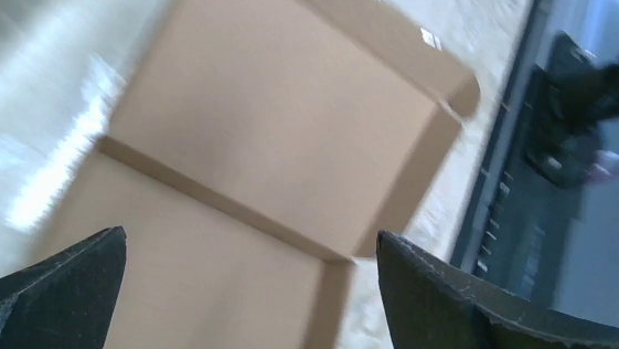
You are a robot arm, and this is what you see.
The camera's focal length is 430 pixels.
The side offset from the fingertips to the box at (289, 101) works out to 2.0 cm to the right.
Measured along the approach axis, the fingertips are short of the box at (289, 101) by 14.0 cm.
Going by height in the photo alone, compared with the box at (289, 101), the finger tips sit lower.
